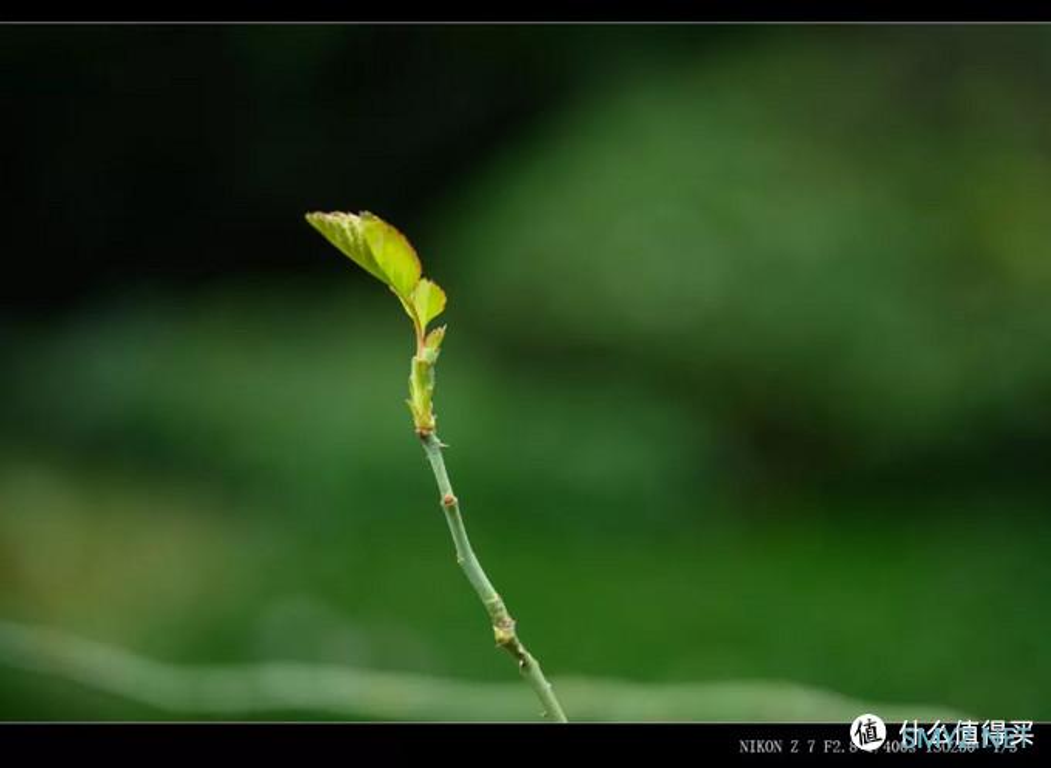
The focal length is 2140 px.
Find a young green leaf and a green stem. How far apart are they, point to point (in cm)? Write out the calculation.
Young green leaf: pixel (391, 254), depth ≈ 38.4 cm
Green stem: pixel (486, 584), depth ≈ 39.1 cm
Gap in the image plane ≈ 6.2 cm
Depth gap = 39.1 − 38.4 = 0.7 cm
Distance = √(gap in the image plane² + depth gap²) = √(6.2² + 0.7²) = 6.2 cm
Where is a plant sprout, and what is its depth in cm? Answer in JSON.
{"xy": [422, 309], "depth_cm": 39.7}
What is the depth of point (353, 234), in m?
0.38
